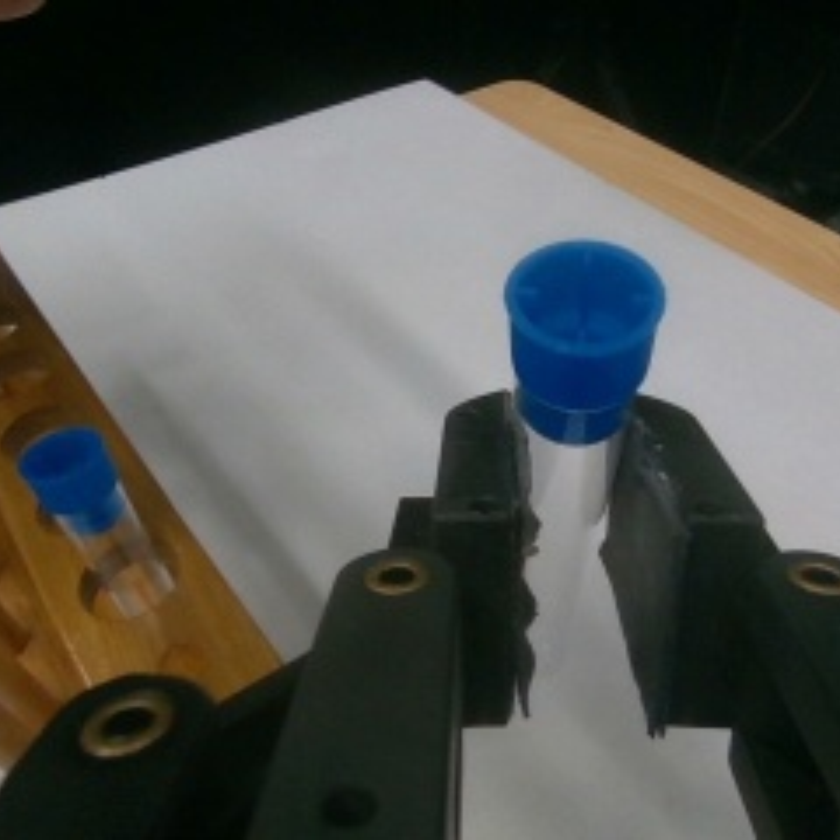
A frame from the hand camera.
**Question:** In the camera's image, would moving the blue-capped tube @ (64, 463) straight to the left head it toward the blue cap @ (586, 292)?
**Answer:** No

**Question:** Would an on-camera flash light the blue-capped tube more strongly than the blue cap @ (586, 292)?
**Answer:** No

**Question:** If a second camera were placed far out along the first camera's view direction, facing back at it, which object would it see as closer, the blue cap @ (586, 292) or the blue-capped tube?
**Answer:** The blue-capped tube

**Question:** Leave the rightmost of the two items and take the other. Which one gets taken, the blue-capped tube or the blue cap @ (586, 292)?
**Answer:** The blue-capped tube

**Question:** If this photo were flipped upside down, would the blue cap @ (586, 292) appear above the blue-capped tube?
**Answer:** No

